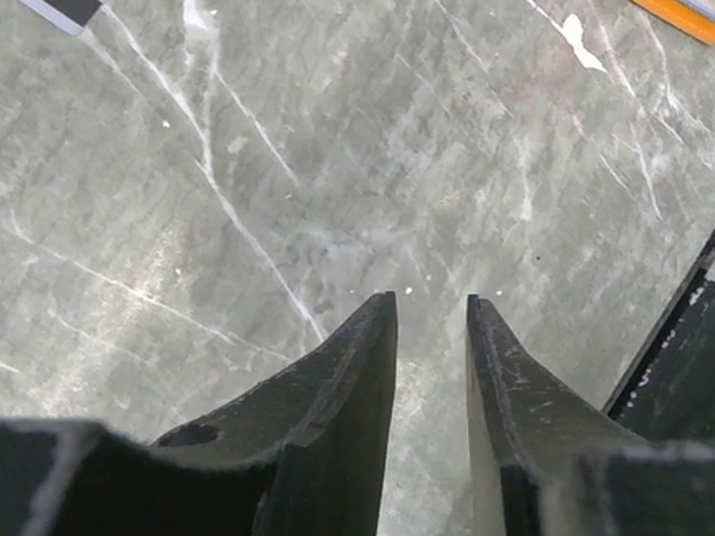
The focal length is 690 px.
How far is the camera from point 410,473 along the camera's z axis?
12.65 inches

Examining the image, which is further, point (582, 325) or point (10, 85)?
point (582, 325)

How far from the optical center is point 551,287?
13.02 inches

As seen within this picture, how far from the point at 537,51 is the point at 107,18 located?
0.193m

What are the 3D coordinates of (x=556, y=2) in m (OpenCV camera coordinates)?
(0.099, -0.133, 0.326)

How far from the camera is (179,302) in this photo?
11.85 inches

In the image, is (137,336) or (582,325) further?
(582,325)

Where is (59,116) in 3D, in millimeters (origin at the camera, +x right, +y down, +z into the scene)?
(-117, -61, 290)

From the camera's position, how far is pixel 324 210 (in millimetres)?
310

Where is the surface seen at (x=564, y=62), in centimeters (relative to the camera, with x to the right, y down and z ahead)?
(10.4, -10.3, 32.8)

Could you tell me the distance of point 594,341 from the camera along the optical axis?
336 mm

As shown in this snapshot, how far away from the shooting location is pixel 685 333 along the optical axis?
0.344 meters

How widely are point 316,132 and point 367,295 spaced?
0.249 ft

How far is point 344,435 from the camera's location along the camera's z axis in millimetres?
91

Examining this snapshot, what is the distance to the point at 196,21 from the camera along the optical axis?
0.977 ft

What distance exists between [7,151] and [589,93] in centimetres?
26.0

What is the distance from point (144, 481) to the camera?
0.043 m

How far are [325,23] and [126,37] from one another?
8.2 centimetres

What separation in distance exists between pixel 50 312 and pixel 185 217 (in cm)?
6.3

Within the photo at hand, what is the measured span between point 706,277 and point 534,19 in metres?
0.163

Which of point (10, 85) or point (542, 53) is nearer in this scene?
point (10, 85)
